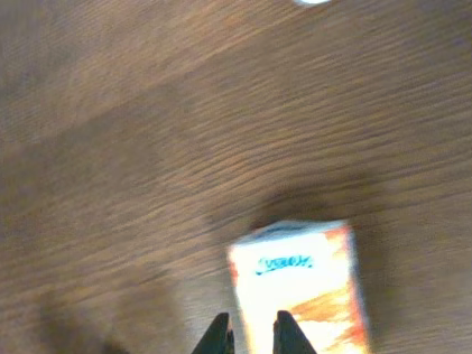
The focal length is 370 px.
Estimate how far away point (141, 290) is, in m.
0.210
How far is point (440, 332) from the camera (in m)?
0.173
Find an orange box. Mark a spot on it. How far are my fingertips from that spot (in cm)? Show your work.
Where the fingertips would meet: pixel (252, 331), depth ≈ 9.5 cm
Orange box: pixel (292, 261), depth ≈ 15.6 cm
Ahead = object depth - fingertip depth = 15.6 - 9.5 = 6.1 cm
Right of the fingertips ≈ 1.6 cm
Down from the fingertips ≈ -0.8 cm
Total distance = √(ahead² + right² + down²) = √(6.1² + 1.6² + (-0.8)²) = 6.4 cm
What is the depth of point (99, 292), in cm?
21.7
